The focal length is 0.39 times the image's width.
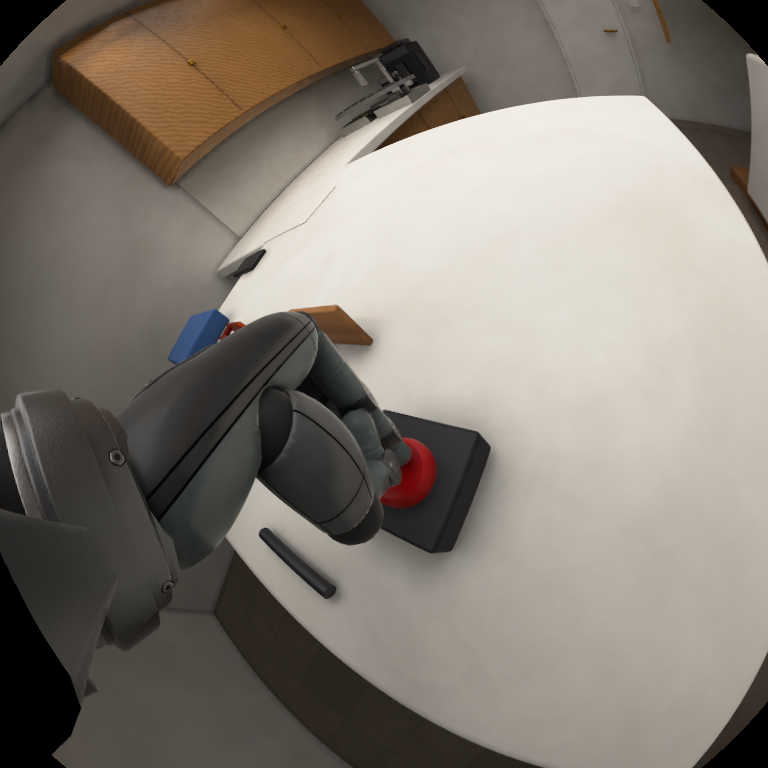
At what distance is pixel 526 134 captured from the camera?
0.42m

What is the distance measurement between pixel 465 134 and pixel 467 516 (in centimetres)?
83.6

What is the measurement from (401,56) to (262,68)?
1.37 meters

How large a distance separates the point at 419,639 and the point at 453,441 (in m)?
0.16

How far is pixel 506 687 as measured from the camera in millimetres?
121

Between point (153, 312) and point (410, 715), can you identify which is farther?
point (153, 312)

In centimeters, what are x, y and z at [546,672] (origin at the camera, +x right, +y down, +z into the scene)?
(11.1, 19.7, 11.4)

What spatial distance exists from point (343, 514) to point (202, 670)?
199.0 cm

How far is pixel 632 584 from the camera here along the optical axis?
4.59 inches

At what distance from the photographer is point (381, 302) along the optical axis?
0.39 m

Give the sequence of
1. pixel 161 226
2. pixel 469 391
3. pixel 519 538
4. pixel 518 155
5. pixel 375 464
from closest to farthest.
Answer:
pixel 375 464
pixel 519 538
pixel 469 391
pixel 518 155
pixel 161 226

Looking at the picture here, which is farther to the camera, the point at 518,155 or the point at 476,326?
the point at 518,155

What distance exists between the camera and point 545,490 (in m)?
0.18

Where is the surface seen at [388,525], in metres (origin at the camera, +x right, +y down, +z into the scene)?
(0.003, 0.101, 0.198)

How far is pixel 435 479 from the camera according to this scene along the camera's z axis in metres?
0.20

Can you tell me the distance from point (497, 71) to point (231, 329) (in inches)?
146.33

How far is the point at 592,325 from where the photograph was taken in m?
0.22

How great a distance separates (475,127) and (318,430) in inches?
34.61

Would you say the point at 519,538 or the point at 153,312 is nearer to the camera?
the point at 519,538

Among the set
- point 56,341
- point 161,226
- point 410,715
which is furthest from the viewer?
point 161,226

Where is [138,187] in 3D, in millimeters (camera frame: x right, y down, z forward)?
(-1247, -998, 923)

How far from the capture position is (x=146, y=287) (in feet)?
3.64

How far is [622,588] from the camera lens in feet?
0.39
